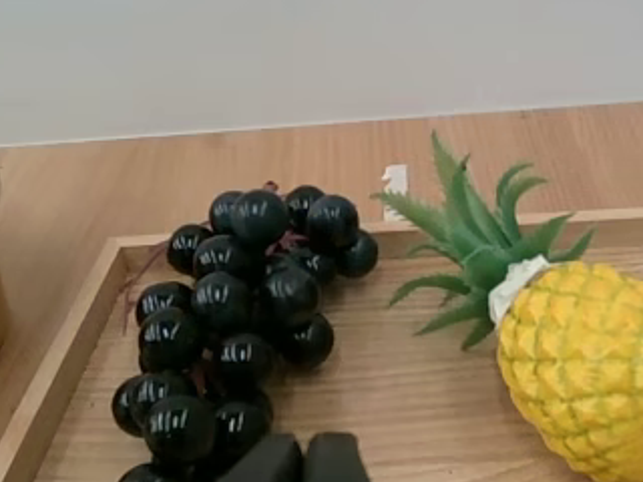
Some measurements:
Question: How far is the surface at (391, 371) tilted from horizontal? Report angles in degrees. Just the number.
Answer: 1

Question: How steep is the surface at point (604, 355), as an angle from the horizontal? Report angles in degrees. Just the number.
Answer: 30

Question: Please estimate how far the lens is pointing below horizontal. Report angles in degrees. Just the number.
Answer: 34

